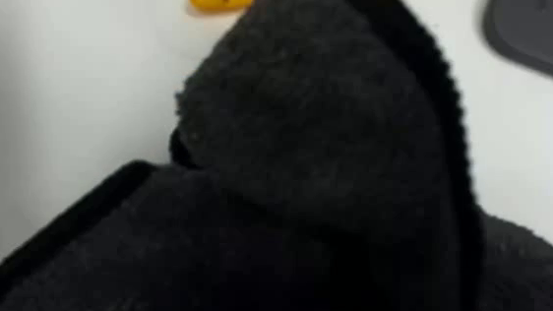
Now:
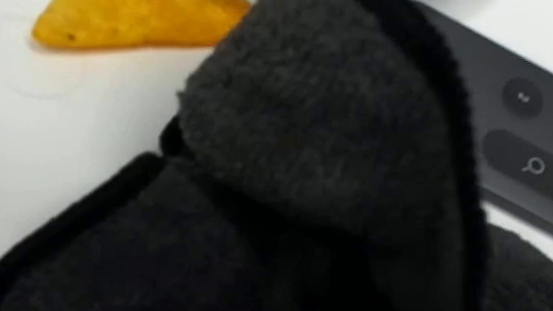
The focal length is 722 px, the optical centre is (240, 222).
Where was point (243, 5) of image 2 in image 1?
out of view
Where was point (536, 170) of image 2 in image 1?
out of view
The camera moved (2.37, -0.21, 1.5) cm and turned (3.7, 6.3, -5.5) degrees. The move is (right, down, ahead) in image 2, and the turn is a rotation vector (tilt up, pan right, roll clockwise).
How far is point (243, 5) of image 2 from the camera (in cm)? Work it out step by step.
Match in image 1: out of view, so can't triangulate
Estimated depth ≈ 21.1 cm
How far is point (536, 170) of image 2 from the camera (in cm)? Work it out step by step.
Match in image 1: out of view, so can't triangulate
Estimated depth ≈ 21.1 cm
